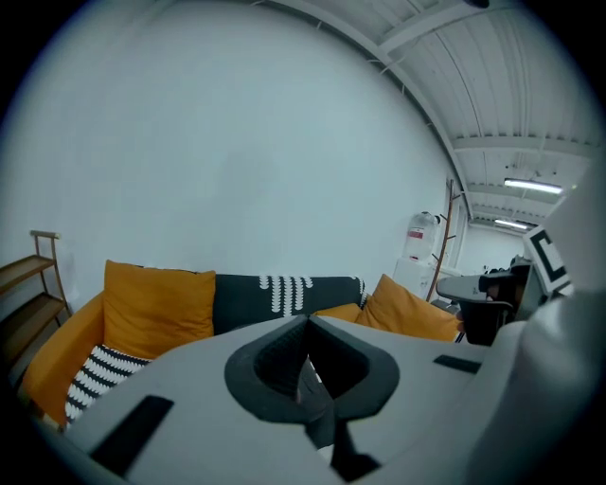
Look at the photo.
depth of the surface at (416, 152)
Answer in centimeters. Reply in plain English. From where the picture was taken, the surface at (416, 152) is about 117.7cm away.
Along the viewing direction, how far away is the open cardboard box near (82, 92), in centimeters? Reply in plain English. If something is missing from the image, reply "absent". absent
